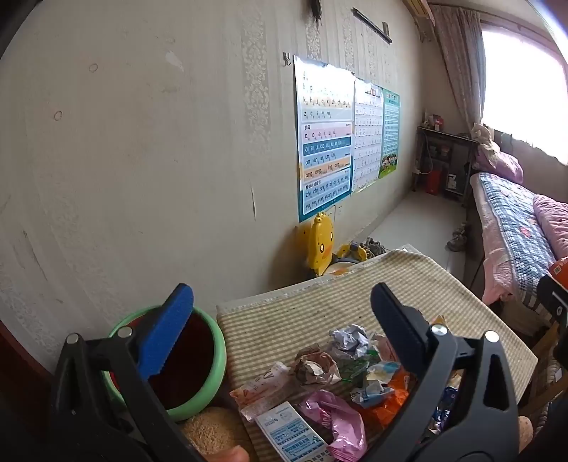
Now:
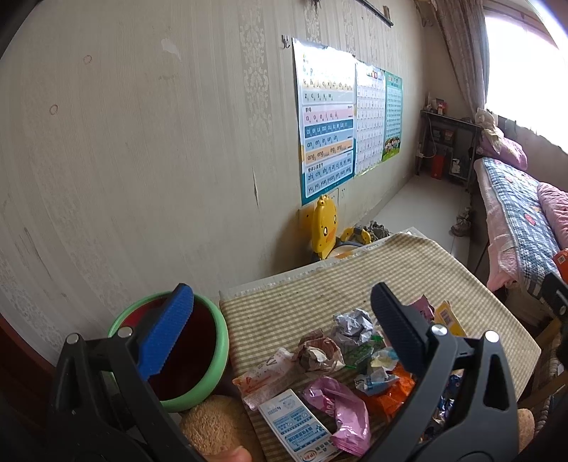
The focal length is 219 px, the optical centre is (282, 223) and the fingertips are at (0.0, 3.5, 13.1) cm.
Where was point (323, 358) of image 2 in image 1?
[319, 372]
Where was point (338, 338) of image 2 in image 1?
[334, 353]
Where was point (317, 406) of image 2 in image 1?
[314, 418]
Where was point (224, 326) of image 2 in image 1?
[222, 339]
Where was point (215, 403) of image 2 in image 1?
[212, 415]
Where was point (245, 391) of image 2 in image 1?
[242, 403]
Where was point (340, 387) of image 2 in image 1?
[336, 400]
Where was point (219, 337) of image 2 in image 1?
[216, 350]
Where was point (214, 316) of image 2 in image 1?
[212, 329]
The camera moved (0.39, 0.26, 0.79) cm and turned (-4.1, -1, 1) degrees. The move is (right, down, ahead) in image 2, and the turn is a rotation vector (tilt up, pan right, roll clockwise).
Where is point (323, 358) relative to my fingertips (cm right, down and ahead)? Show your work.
Same point in image 1: (319, 372)
Lens distortion: too large to triangulate
Depth by eye ≈ 21.9 cm
Right of the camera ≈ 4.7 cm
Down from the camera ≈ 15.8 cm
Offset = (right, down, depth) − fingertips = (4.7, 15.8, 21.9) − (0.0, 3.5, 13.1) = (4.7, 12.3, 8.8) cm
Between the fingers? no
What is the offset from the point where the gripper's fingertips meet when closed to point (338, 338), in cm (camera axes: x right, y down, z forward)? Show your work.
Same point in image 1: (334, 353)
Lens distortion: too large to triangulate
Depth by eye ≈ 28.0 cm
Right of the camera ≈ 8.0 cm
Down from the camera ≈ 16.7 cm
Offset = (right, down, depth) − fingertips = (8.0, 16.7, 28.0) − (0.0, 3.5, 13.1) = (8.0, 13.2, 14.9) cm
Between the fingers? no
